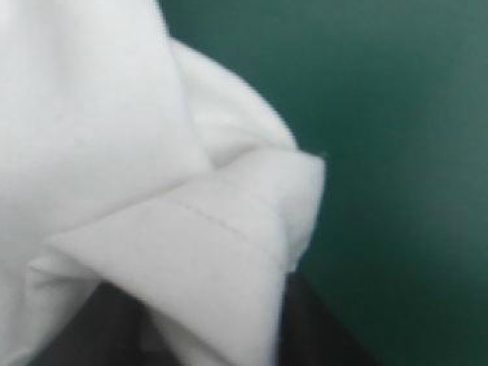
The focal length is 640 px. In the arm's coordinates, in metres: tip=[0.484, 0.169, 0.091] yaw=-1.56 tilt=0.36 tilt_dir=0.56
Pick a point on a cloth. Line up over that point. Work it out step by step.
Cloth: at (7, 141)
Spot straight below the gripper: (203, 318)
Gap right in the image ≈ -0.034 m
Gap up in the image ≈ 0.033 m
Image right, in the arm's axes = (cos(yaw), sin(yaw)) = (cos(-1.56), sin(-1.56)) = (0.011, -1.000)
Image up, in the arm's axes = (-sin(yaw), cos(yaw)) = (1.000, 0.011)
Move = gap right × image right + gap up × image up = -0.034 × (0.011, -1.000) + 0.033 × (1.000, 0.011) = (0.033, 0.034) m
Goal = tip + move = (0.484, 0.169) + (0.033, 0.034) = (0.517, 0.203) m
Distance to move = √(0.033² + 0.034²) = 0.047 m
Lined up before the move (within 0.02 m)? 0.047 ≥ 0.02, so no
